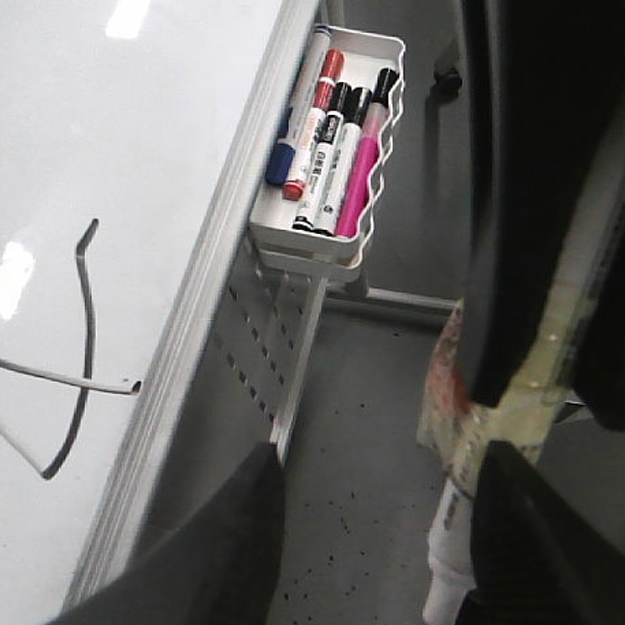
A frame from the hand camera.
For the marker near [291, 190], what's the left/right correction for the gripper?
Left 63 millimetres.
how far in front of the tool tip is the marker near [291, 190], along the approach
About 413 millimetres.
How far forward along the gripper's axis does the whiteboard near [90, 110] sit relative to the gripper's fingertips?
About 203 millimetres.
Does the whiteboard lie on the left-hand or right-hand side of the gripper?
Left.
